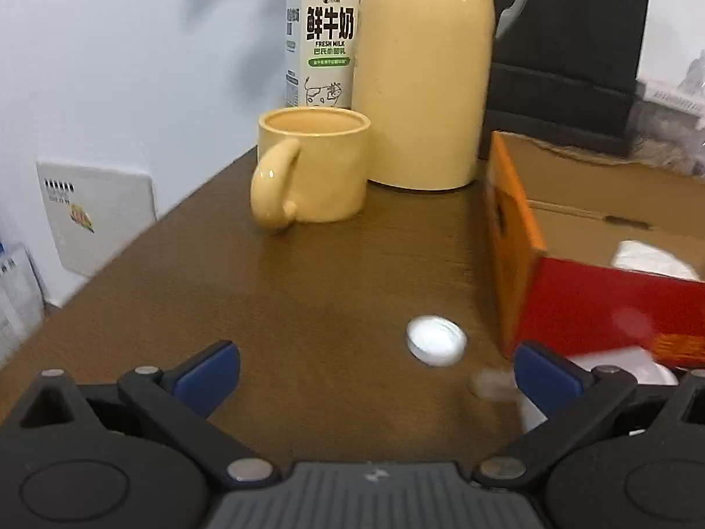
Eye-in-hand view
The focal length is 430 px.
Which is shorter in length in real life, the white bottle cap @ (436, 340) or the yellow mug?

The white bottle cap

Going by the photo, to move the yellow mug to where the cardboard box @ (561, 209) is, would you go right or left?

Right

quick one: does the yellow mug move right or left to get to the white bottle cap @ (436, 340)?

Right

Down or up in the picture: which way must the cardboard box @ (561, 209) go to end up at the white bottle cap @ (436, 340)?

Down

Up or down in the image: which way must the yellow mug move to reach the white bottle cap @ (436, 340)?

Down

